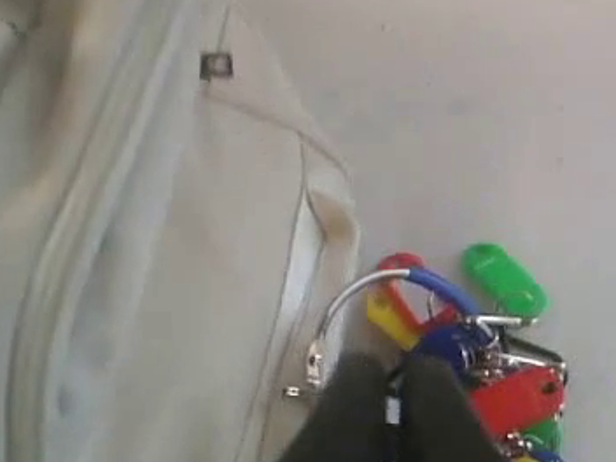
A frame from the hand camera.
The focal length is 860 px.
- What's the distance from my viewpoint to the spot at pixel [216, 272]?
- 35.6 centimeters
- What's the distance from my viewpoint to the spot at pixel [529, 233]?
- 41.7 centimeters
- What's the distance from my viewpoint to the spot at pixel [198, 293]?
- 34.8 centimeters
